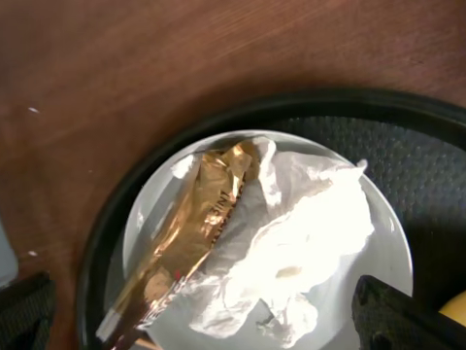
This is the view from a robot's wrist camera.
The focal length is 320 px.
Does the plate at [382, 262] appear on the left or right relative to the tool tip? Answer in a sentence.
Relative to the end effector, the plate at [382, 262] falls on the right.
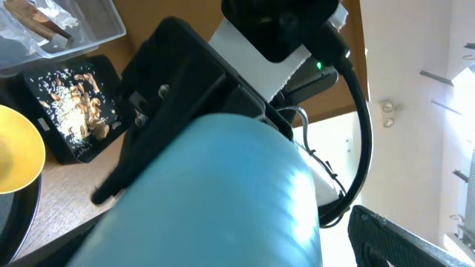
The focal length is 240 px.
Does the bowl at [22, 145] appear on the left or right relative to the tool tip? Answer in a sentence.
Relative to the end effector, the bowl at [22, 145] falls on the left.
